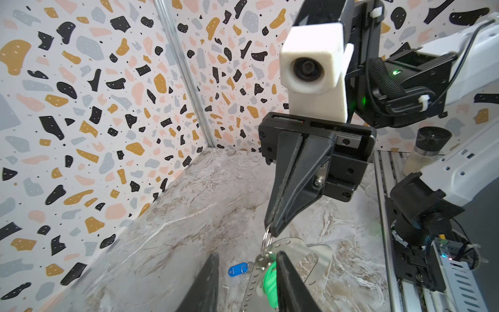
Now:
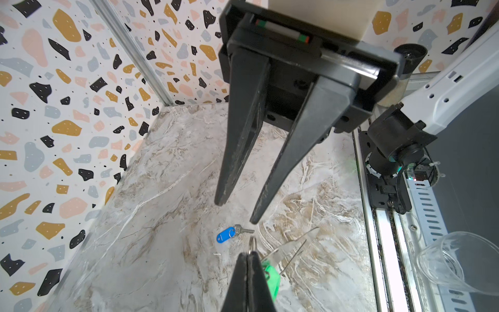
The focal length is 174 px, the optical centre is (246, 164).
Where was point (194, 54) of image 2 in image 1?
[241, 111]
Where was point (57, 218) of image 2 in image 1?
[101, 216]
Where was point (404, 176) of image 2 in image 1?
[436, 251]
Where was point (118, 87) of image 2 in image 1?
[178, 127]
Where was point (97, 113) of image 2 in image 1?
[158, 142]
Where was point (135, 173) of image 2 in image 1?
[170, 195]
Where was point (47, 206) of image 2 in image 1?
[99, 205]
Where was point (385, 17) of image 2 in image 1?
hidden
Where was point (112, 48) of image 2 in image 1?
[183, 100]
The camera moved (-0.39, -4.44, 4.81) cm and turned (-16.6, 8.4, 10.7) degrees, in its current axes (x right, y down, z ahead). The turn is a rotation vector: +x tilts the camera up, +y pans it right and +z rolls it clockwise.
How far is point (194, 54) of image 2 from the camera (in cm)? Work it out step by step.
In image 1: (241, 111)
Lens distortion: small, but non-square pixels can throw off triangulation
Depth ≈ 61.6 cm
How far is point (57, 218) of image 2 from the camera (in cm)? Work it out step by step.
In image 1: (101, 216)
Lens distortion: small
With the camera's turn undone = (101, 216) rotated by (16.6, -8.4, -10.7) degrees = (73, 198)
Parallax in y = 198 − 218 = -20 px
Pixels from centre = 198 − 164 = 34 px
Depth = (focal length × move down − pixels from centre × move ahead) ÷ parallax = (174 × (-4.44) − 34 × 4.81) ÷ (-20) = (-772.56 − 163.54) ÷ (-20) = -936.1 ÷ (-20) = 46.8 cm
